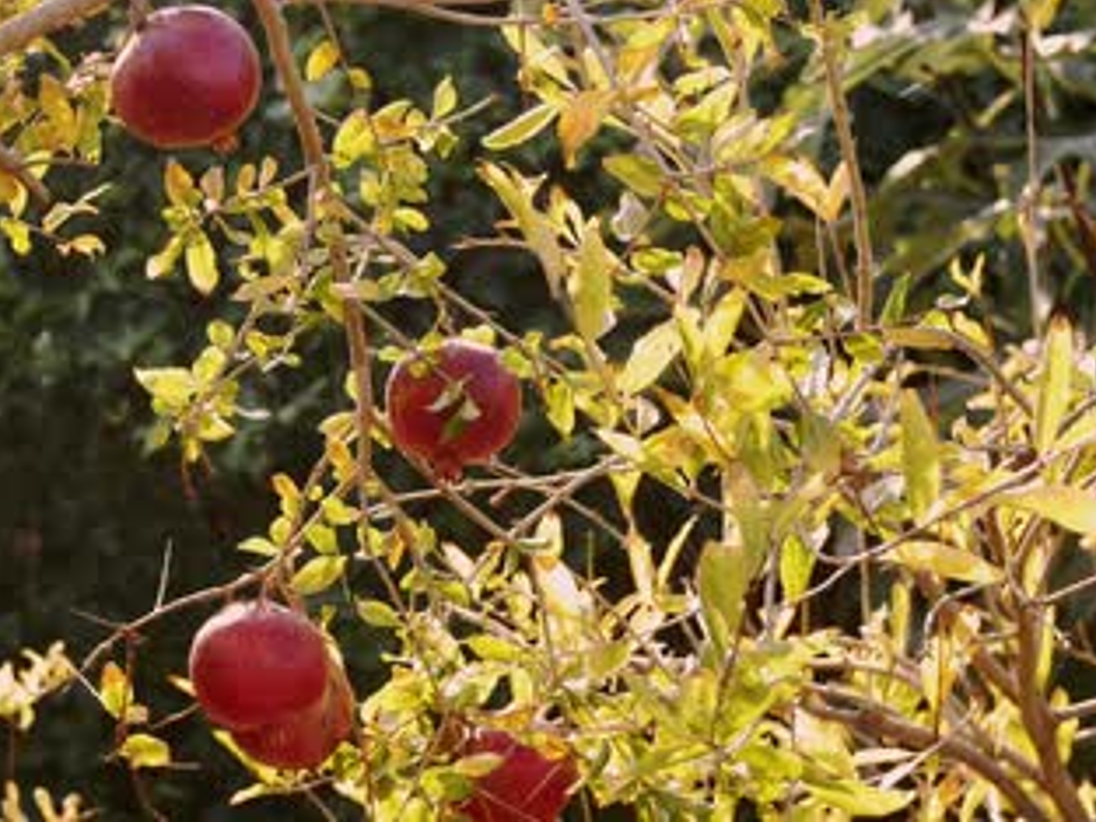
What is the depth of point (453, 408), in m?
1.627
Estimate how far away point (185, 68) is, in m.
1.530
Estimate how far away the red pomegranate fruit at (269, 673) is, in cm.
158.5
